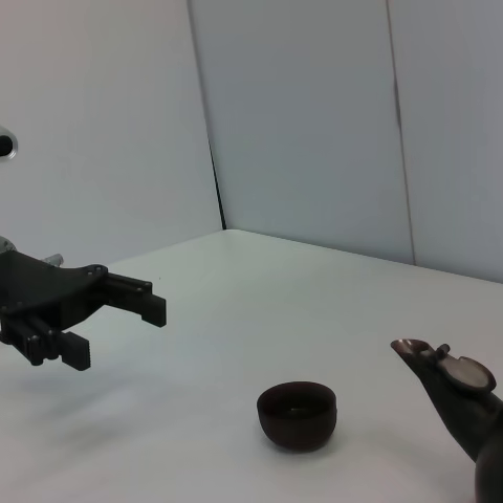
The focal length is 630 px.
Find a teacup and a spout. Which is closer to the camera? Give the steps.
Teacup: pixel (297, 416), depth ≈ 42.7 cm
Spout: pixel (438, 367), depth ≈ 31.7 cm
Depths: 31.7 < 42.7
Answer: spout
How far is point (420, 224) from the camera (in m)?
0.708
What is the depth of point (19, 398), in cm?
57.0
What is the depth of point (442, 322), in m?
0.569
